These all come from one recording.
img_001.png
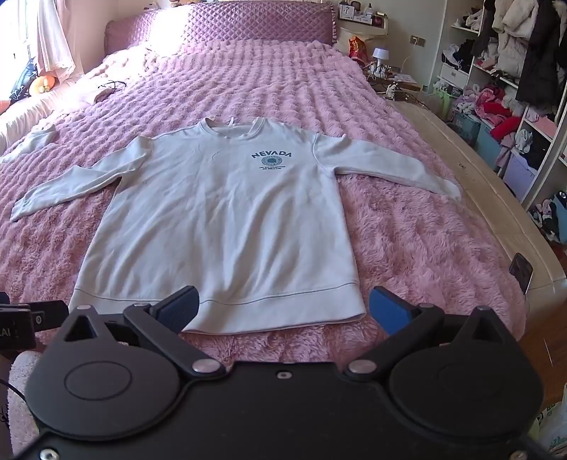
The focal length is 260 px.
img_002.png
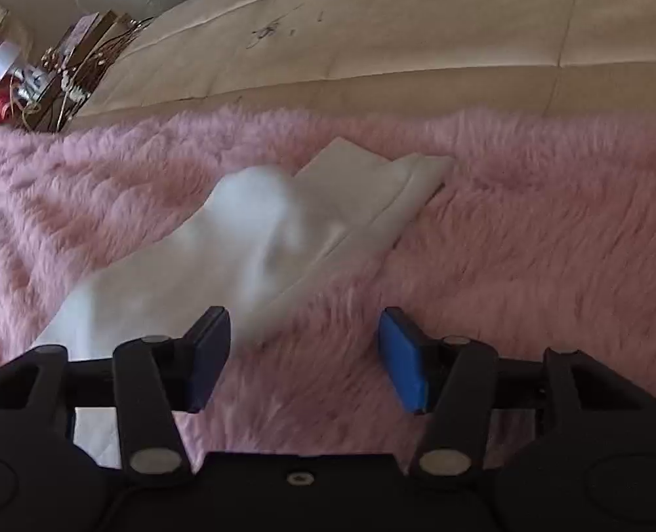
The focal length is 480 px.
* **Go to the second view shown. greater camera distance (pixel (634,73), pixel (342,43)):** pixel (342,43)
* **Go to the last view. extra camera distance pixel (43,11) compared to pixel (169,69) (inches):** 42.6
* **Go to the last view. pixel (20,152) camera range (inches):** 35.7
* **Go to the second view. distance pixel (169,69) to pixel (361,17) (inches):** 14.6
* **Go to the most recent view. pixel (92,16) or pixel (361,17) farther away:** pixel (92,16)
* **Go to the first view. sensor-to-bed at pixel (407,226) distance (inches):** 17.0
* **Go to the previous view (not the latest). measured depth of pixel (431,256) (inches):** 15.1
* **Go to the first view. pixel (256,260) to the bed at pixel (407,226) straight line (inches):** 10.5
